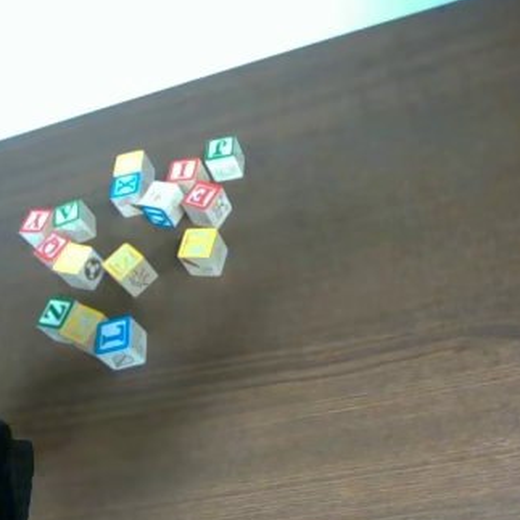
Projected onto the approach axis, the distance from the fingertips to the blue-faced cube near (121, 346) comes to 276 mm.
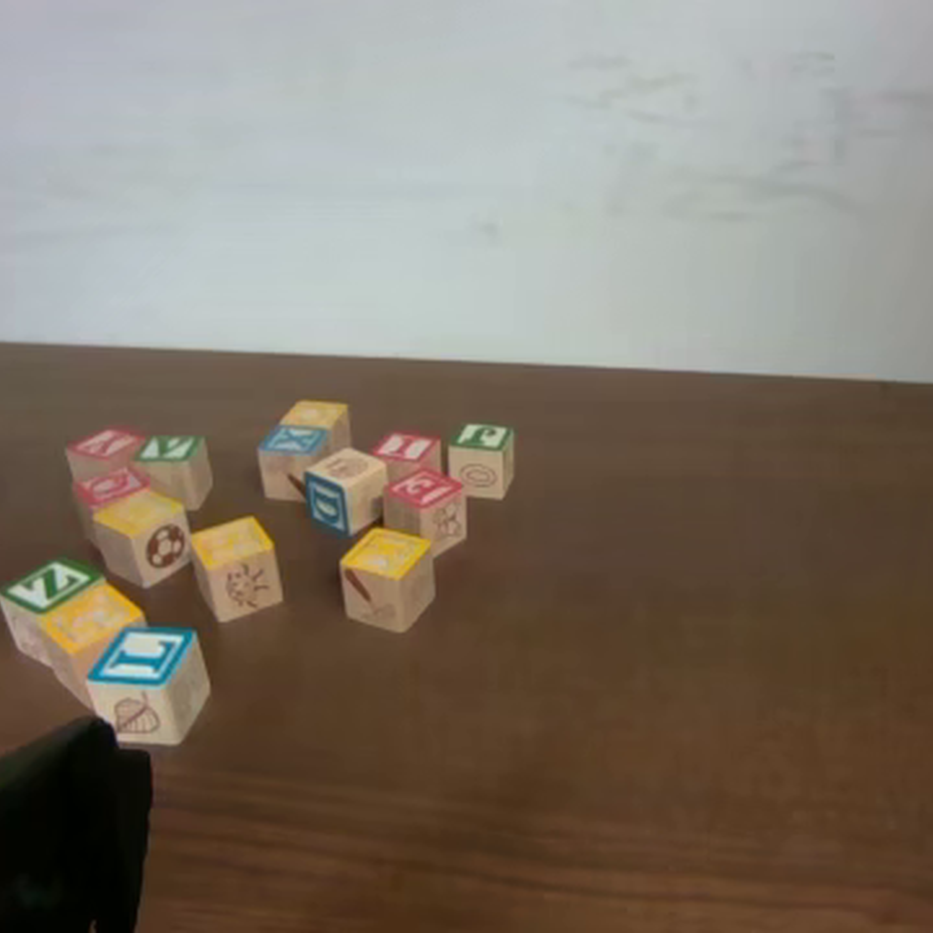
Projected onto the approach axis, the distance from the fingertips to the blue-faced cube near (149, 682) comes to 165 mm.
